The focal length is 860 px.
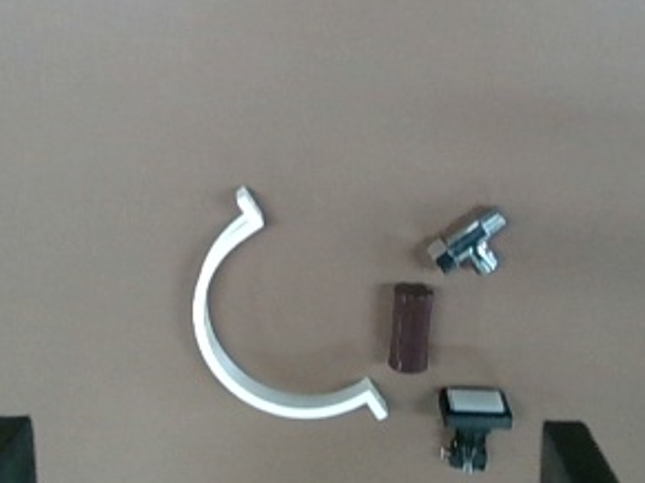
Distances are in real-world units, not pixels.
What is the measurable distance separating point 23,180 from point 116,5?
143mm

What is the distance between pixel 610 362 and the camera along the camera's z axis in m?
0.670

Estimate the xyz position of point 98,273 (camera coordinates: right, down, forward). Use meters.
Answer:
(-0.164, 0.022, 0.640)

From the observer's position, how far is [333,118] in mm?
610

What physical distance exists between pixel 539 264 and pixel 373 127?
164 mm

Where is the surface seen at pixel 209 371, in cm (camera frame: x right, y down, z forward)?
(-8.5, 9.6, 66.3)

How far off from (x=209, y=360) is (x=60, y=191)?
16.2 centimetres

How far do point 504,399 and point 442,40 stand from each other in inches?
10.73

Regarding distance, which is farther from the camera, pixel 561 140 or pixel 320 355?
pixel 320 355

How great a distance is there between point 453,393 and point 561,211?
6.30 inches

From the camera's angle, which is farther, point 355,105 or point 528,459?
point 528,459

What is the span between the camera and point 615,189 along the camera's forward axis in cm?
63.0

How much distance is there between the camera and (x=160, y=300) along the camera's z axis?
2.121ft

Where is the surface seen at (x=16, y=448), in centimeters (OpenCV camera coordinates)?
(-5.3, 3.6, 15.5)

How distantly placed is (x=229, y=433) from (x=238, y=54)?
0.289 meters

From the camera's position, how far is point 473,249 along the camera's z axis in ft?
2.045

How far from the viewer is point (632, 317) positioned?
25.99 inches

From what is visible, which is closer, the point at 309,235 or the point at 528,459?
the point at 309,235

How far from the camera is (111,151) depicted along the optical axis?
614mm

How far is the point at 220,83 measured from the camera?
1.974 ft

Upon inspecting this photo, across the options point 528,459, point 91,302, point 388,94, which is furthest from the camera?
point 528,459

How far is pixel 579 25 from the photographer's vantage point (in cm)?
59.5

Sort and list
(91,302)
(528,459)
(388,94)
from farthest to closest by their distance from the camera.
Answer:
(528,459), (91,302), (388,94)
